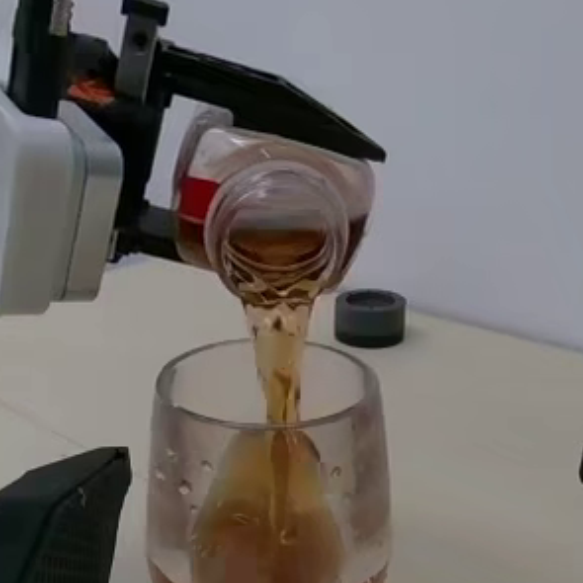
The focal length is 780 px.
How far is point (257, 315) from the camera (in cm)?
21.9
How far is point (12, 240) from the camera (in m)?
0.177
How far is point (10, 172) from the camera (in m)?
0.171
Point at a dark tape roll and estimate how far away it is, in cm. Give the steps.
Position in the image: (368, 317)
Edges: (334, 319), (404, 319)
Apparent size = 404 − 334 = 70 px
Actual size ≈ 6.1 cm
Depth = focal length × actual size / apparent size = 780 × 6.1 / 70 = 68.0 cm
